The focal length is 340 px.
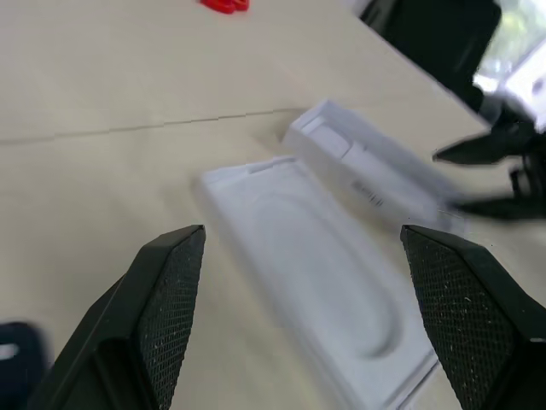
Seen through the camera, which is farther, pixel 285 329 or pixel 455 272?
pixel 285 329

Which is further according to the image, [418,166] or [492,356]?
[418,166]

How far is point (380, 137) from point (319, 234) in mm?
162

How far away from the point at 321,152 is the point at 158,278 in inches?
9.82

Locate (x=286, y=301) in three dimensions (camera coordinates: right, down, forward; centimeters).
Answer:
(0.7, 5.6, 19.9)

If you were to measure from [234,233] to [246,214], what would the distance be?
0.065ft

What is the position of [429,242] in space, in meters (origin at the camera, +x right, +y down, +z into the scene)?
(0.040, 0.009, 0.086)

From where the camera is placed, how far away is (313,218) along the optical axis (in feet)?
0.85

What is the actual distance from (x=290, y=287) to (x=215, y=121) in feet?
0.53

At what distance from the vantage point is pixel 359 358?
19.5cm

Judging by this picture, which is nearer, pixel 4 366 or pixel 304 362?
pixel 4 366

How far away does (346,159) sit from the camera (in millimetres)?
331

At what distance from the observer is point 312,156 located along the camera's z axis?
0.30 metres

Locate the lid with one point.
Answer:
[367,175]

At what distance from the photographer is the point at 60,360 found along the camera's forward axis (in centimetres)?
5.5

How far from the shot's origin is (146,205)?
0.679 feet

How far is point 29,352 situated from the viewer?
0.13 meters

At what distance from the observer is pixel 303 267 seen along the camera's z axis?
0.22 meters
